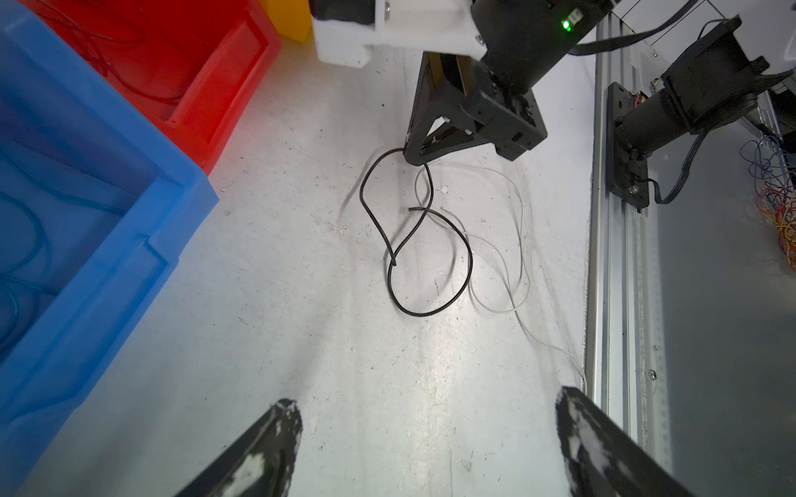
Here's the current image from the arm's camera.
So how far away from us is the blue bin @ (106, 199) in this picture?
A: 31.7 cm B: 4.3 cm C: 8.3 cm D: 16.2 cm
D
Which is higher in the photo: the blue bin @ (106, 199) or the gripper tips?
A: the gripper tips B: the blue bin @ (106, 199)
B
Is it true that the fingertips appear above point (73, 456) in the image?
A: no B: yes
B
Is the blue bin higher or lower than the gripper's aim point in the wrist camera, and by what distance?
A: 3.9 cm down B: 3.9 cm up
B
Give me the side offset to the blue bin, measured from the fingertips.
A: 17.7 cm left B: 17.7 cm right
A
